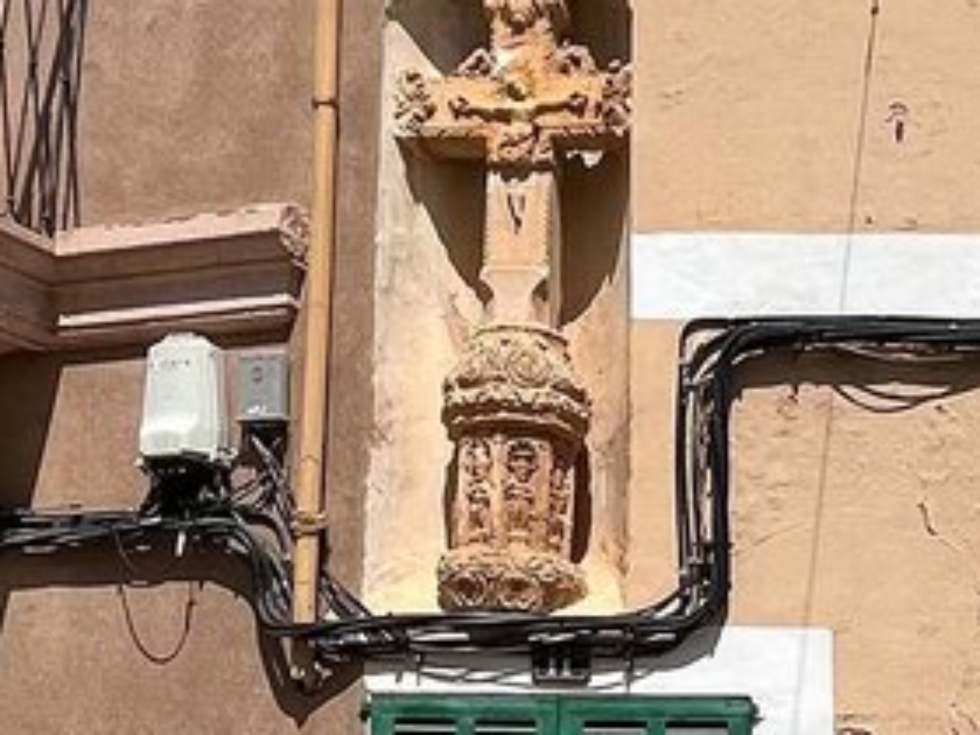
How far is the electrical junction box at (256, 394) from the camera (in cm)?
853.9
